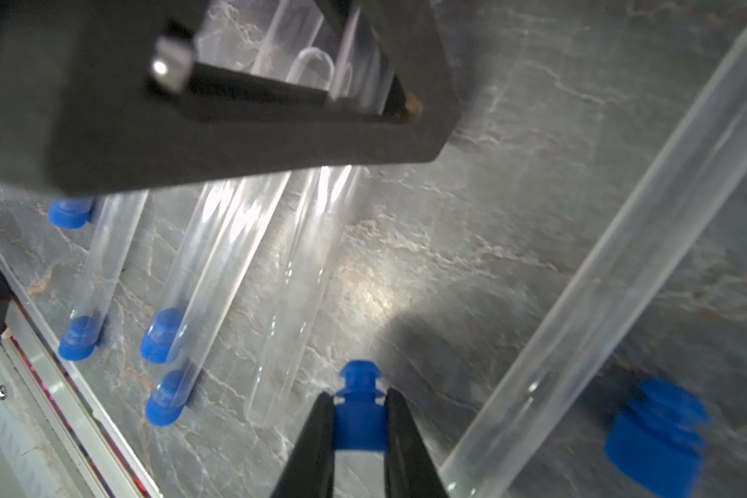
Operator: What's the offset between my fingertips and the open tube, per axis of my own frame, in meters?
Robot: right by 0.068 meters, then up by 0.048 meters, then forward by 0.008 meters
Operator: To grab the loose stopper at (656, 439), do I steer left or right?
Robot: right
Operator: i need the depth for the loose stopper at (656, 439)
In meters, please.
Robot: roughly 0.073 meters
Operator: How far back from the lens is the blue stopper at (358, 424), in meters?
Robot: roughly 0.083 meters
